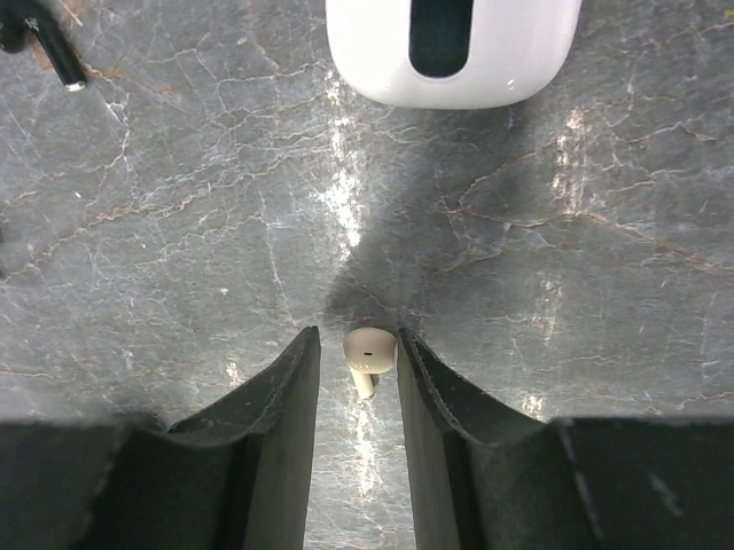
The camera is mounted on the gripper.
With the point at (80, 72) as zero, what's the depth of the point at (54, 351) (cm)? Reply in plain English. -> Along the viewing axis, the point at (54, 351) lies beyond the point at (80, 72) by 6.7 cm.
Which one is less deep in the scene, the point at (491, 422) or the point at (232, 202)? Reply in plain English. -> Between the point at (491, 422) and the point at (232, 202), the one that comes first in depth is the point at (491, 422).
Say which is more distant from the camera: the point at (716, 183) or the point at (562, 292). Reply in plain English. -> Of the point at (716, 183) and the point at (562, 292), the camera is farther from the point at (562, 292).
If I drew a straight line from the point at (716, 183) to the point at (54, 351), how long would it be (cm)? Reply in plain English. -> The direct distance between the point at (716, 183) and the point at (54, 351) works out to 25.5 cm.
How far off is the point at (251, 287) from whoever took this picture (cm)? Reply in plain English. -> From the viewpoint of this photo, the point at (251, 287) is 15.9 cm away.
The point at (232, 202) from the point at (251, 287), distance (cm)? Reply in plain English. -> The segment joining the point at (232, 202) and the point at (251, 287) has a length of 3.1 cm.
